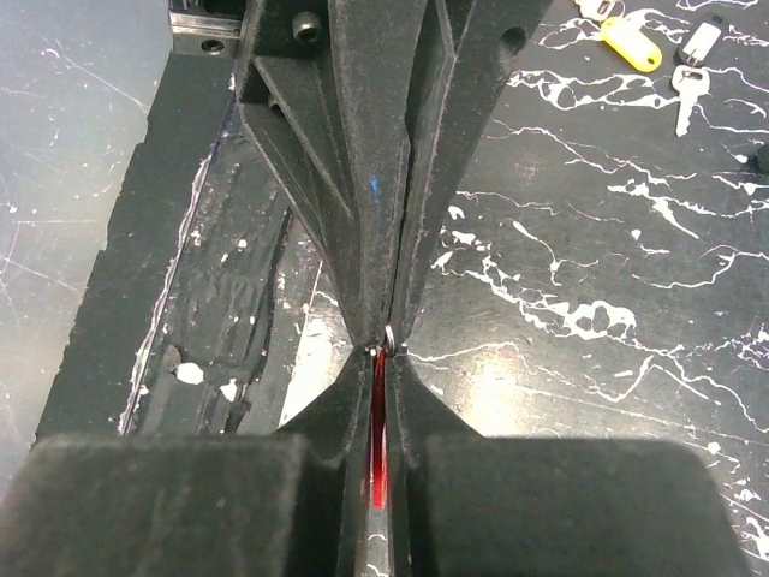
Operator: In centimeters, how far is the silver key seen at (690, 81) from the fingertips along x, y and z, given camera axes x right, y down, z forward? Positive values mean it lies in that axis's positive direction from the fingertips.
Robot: (21.2, -16.6, 17.3)
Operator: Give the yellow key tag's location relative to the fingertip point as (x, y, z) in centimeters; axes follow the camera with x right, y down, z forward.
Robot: (16.7, -20.1, 17.8)
